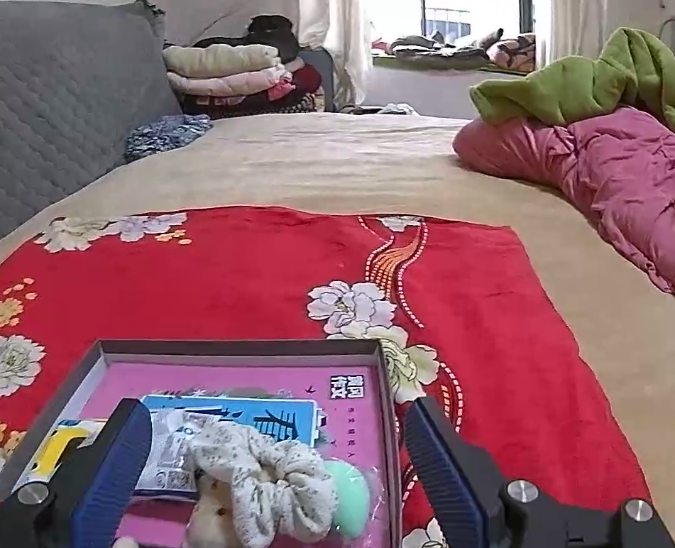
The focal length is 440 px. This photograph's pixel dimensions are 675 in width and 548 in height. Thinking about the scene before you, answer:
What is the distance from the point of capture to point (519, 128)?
3.043ft

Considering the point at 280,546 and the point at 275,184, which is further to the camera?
the point at 275,184

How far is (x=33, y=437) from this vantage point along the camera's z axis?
28.9 centimetres

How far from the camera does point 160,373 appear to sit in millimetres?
412

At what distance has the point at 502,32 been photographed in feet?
8.32

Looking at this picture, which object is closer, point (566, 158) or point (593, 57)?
point (566, 158)

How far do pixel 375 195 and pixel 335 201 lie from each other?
89mm

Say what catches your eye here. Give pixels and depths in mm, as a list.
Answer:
- mint makeup sponge [353, 496]: 240 mm
- cream floral scrunchie [265, 485]: 230 mm
- bed [357, 162]: 1084 mm
- green blanket [598, 77]: 822 mm

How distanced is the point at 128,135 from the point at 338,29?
162.7 cm

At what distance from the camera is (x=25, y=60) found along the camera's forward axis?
31.20 inches

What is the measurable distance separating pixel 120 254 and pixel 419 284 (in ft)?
1.45

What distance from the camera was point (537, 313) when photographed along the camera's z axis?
49.4cm

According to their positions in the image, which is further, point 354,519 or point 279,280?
point 279,280

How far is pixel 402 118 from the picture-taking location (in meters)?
1.61

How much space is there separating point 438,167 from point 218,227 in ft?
2.03

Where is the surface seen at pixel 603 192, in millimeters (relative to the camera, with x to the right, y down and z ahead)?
(527, -162, 731)

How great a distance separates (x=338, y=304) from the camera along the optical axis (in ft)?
1.68

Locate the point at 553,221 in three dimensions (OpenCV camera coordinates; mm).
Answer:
(417, -101, 761)
